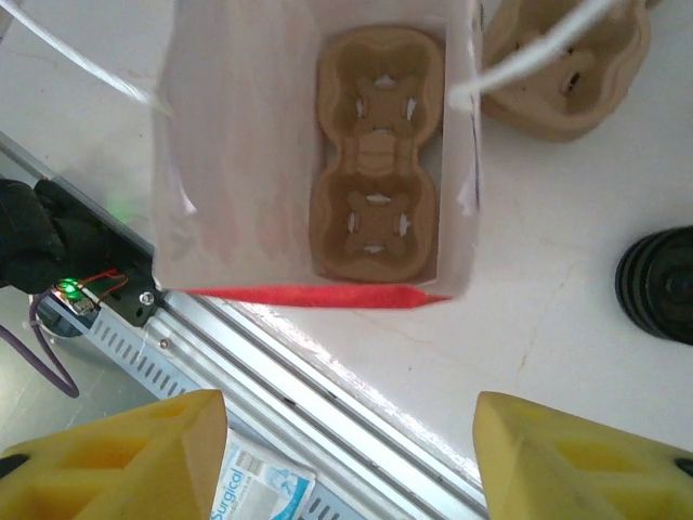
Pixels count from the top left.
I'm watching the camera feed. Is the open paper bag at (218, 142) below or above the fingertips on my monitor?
In the image, the open paper bag at (218, 142) is above the fingertips.
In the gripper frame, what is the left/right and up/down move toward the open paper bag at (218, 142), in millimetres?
You'd move 65 millimetres left and 30 millimetres up.
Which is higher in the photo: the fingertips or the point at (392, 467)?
In the photo, the fingertips appear higher than the point at (392, 467).
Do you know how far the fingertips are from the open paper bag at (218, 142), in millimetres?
About 159 millimetres straight-line.
